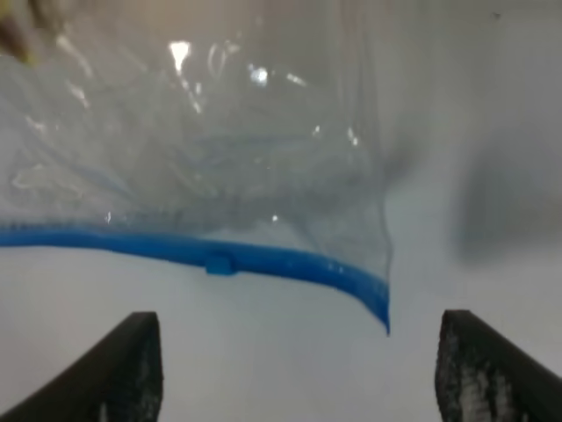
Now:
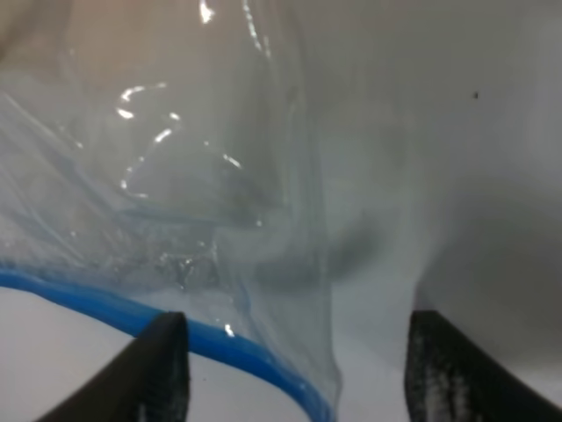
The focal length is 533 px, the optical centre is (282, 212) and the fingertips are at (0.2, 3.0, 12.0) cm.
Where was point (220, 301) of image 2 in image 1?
[280, 225]
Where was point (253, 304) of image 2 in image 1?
[310, 220]
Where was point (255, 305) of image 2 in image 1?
[312, 220]
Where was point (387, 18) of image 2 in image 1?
out of view
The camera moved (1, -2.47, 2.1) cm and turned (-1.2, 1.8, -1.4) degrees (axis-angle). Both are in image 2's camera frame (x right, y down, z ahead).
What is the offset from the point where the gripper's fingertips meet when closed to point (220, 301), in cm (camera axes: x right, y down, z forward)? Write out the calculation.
Match in image 1: (280, 225)
Lens distortion: small
Without the rotation = (280, 225) rotated by (1.2, -1.8, 1.4) degrees = (263, 214)
Shift in y = 214 − 301 = -87 px
Pixels from centre = 214 − 212 = 2 px
Depth = (focal length × move down − pixels from centre × move ahead) ÷ shift = (533 × (-2.47) − 2 × 2.1) ÷ (-87) = (-1316.51 − 4.2) ÷ (-87) = -1320.71 ÷ (-87) = 15.2 cm
Right of the camera = (x − centre x) × depth ÷ focal length = (220 − 282) × 15.2 ÷ 533 = -1.8 cm
Down from the camera = (y − centre y) × depth ÷ focal length = (301 − 212) × 15.2 ÷ 533 = 2.5 cm
From the fingertips = (right, down, depth) − fingertips = (-1.8, 2.5, 15.2) − (0.2, 3.0, 12.0) = (-2.0, -0.5, 3.2) cm
Is that point where the fingertips would close? no
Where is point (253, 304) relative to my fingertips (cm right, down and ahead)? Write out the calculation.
Match in image 1: (310, 220)
Lens distortion: small
Without the rotation = (310, 220) rotated by (1.2, -1.8, 1.4) degrees = (293, 209)
Shift in y = 209 − 304 = -95 px
Pixels from centre = 209 − 212 = -3 px
Depth = (focal length × move down − pixels from centre × move ahead) ÷ shift = (533 × (-2.47) − (-3) × 2.1) ÷ (-95) = (-1316.51 − (-6.3)) ÷ (-95) = -1310.21 ÷ (-95) = 13.8 cm
Right of the camera = (x − centre x) × depth ÷ focal length = (253 − 282) × 13.8 ÷ 533 = -0.8 cm
Down from the camera = (y − centre y) × depth ÷ focal length = (304 − 212) × 13.8 ÷ 533 = 2.4 cm
From the fingertips = (right, down, depth) − fingertips = (-0.8, 2.4, 13.8) − (0.2, 3.0, 12.0) = (-1.0, -0.6, 1.8) cm
Is that point where the fingertips would close? no
